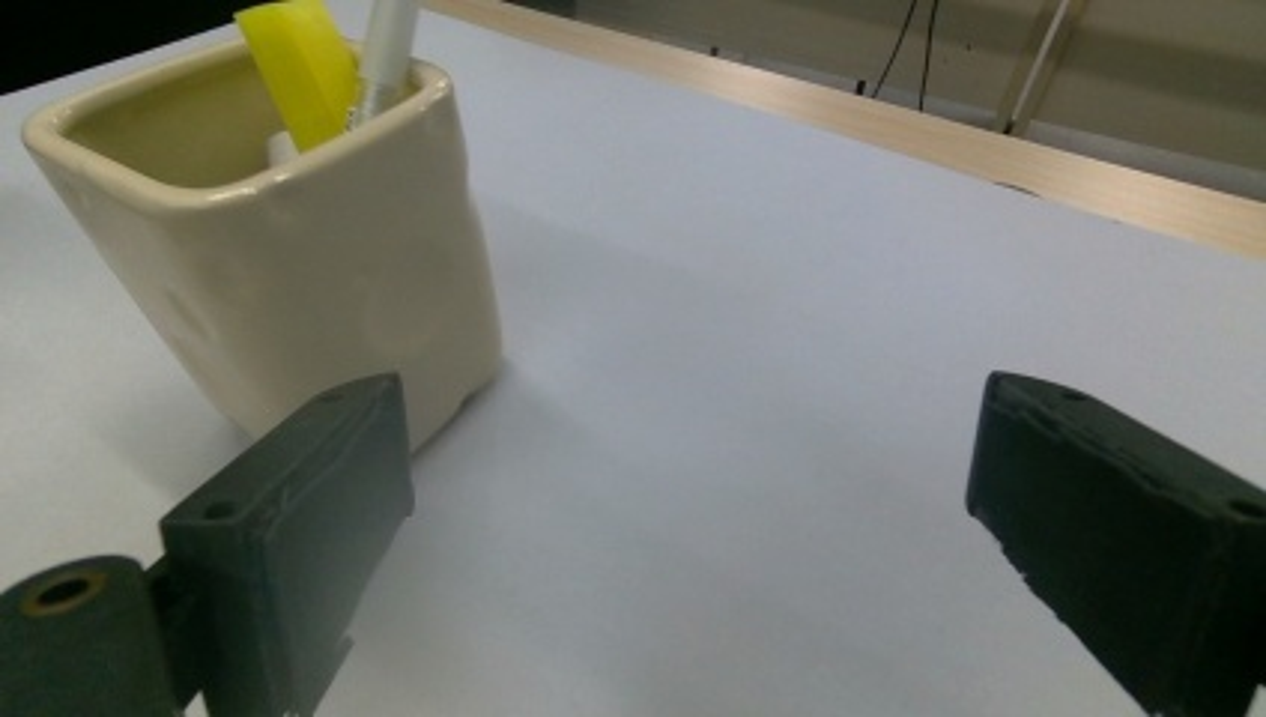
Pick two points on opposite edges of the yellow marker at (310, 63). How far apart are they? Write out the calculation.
Real span ≈ 2.4 cm
Endpoints: (266, 84), (347, 46)
Span in the image = sqrt((347 - 266)^2 + (84 - 46)^2) = 89 px
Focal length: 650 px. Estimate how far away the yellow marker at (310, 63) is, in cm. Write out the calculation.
Depth = focal length * real span / span in the image = 650 * 2.4 / 89 = 17.5 cm
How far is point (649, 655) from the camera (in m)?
0.169
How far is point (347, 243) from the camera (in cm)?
15.0
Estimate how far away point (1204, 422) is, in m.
0.220
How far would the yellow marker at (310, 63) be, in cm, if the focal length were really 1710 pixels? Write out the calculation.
Depth = focal length * real span / span in the image = 1710 * 2.4 / 89 = 46.1 cm
